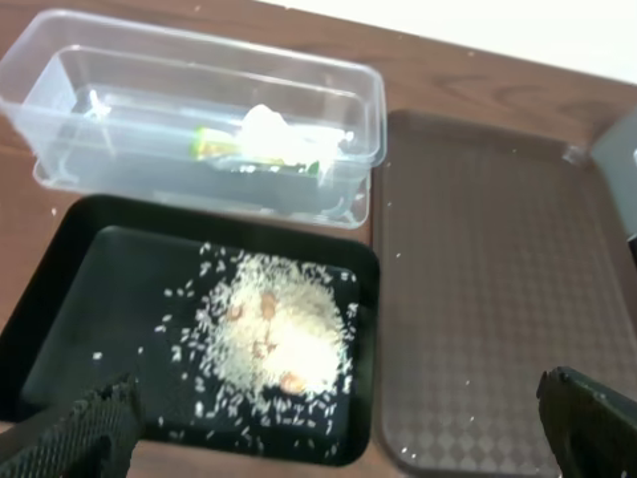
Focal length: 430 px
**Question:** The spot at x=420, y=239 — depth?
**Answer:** The depth is 0.450m.

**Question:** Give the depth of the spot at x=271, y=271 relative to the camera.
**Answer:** Around 0.406m.

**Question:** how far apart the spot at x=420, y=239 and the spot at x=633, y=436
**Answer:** I get 0.394m.

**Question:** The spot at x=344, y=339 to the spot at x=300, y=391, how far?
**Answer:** Somewhere around 0.059m.

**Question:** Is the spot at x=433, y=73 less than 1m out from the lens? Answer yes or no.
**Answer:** Yes.

